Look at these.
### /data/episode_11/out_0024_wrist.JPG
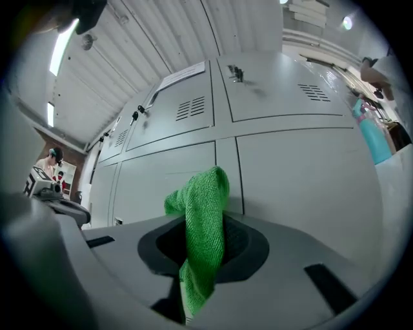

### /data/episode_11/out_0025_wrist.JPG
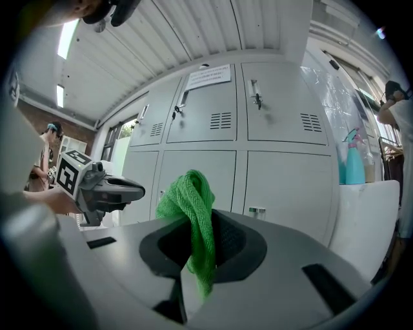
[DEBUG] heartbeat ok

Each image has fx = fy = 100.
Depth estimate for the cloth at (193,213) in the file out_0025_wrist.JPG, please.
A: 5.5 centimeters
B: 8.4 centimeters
B
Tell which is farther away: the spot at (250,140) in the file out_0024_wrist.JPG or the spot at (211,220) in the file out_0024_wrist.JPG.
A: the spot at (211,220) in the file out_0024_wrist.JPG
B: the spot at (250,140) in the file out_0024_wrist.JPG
B
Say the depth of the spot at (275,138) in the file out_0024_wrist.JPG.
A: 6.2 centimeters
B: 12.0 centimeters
B
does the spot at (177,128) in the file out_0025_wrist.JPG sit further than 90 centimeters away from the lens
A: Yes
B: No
B
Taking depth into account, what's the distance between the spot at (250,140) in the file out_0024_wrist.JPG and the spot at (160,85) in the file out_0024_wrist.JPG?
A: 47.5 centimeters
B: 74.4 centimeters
A
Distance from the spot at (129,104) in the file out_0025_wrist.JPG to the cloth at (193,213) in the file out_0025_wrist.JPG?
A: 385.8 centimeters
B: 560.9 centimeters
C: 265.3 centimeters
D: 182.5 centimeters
C
